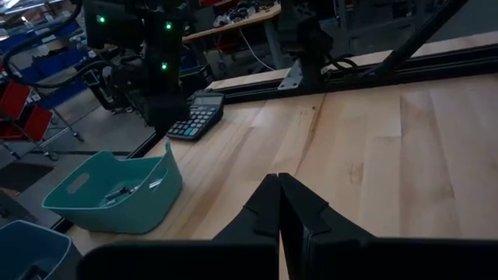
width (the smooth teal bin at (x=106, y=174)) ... 0.24 m
